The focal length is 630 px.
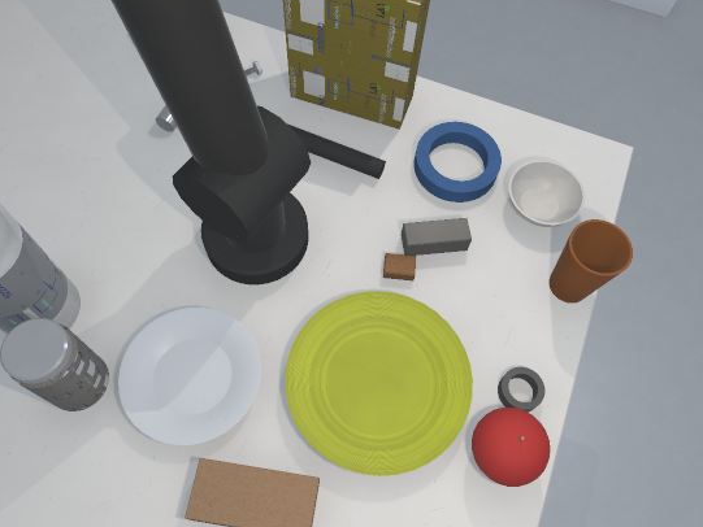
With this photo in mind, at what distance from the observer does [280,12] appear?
2008 millimetres

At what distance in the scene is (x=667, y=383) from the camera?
1523 mm

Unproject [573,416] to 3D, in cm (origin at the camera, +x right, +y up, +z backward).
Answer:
(52.0, -35.7, -148.1)

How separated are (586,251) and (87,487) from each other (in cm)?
60.1

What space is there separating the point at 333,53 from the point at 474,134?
0.693 feet

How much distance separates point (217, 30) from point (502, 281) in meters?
0.446

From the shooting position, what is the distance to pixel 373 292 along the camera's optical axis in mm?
727

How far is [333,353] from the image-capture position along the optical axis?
0.712 metres

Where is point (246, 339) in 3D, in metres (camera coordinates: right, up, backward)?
(-0.117, -0.085, -0.705)

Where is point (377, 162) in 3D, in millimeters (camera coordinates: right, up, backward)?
(33, 128, -800)

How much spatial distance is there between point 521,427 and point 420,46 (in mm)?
466

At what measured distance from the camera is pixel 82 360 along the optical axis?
0.615 m

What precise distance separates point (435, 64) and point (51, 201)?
1416 mm

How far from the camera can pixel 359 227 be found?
2.586 feet

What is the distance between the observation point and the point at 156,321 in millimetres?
709

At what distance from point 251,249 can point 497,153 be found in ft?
1.117

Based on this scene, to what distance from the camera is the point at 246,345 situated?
0.703 metres

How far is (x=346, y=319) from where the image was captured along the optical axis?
0.722 meters
